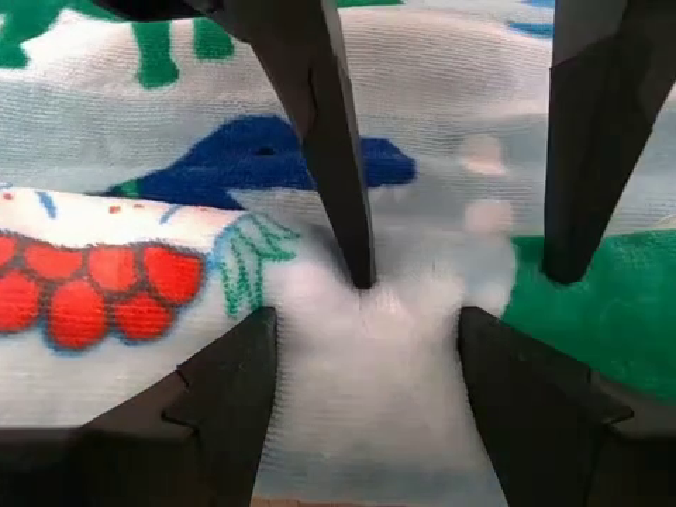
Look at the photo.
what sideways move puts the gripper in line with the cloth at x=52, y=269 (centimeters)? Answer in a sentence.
Lining my fingers up with the cloth at x=52, y=269 takes a sideways move of 8.1 centimeters left.
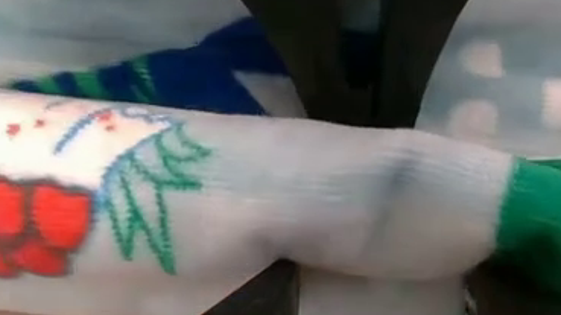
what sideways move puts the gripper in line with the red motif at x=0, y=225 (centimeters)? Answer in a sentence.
Lining my fingers up with the red motif at x=0, y=225 takes a sideways move of 8.2 centimeters left.
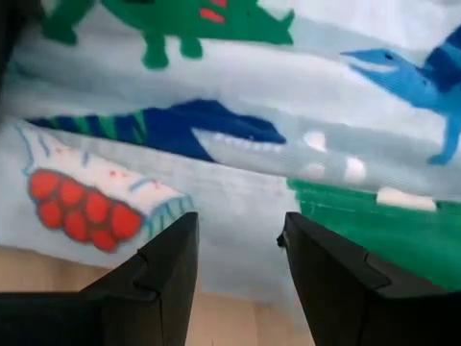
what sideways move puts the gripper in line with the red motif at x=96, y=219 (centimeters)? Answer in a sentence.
Lining my fingers up with the red motif at x=96, y=219 takes a sideways move of 6.4 centimeters left.
